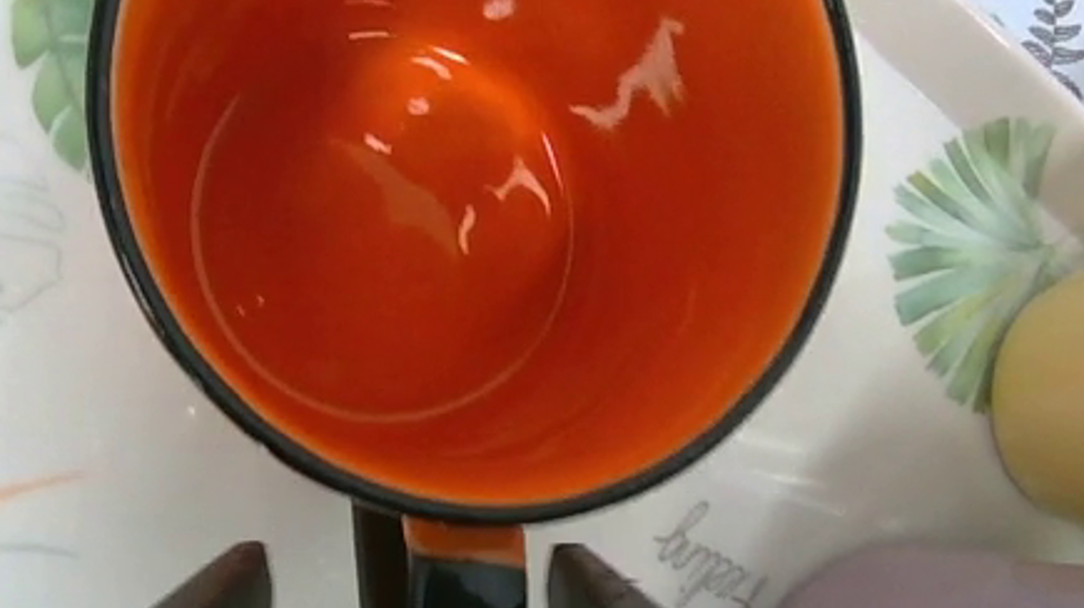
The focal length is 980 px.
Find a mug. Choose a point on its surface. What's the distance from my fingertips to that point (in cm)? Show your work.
Where the fingertips would meet: pixel (401, 571), depth ≈ 14.9 cm
Mug: pixel (472, 128), depth ≈ 16.3 cm
Ahead = object depth - fingertip depth = 16.3 - 14.9 = 1.4 cm
Right of the fingertips ≈ 1.2 cm
Down from the fingertips ≈ -7.2 cm
Distance = √(ahead² + right² + down²) = √(1.4² + 1.2² + (-7.2)²) = 7.4 cm
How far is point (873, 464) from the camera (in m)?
0.216
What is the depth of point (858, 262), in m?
0.214
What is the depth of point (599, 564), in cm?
13.1
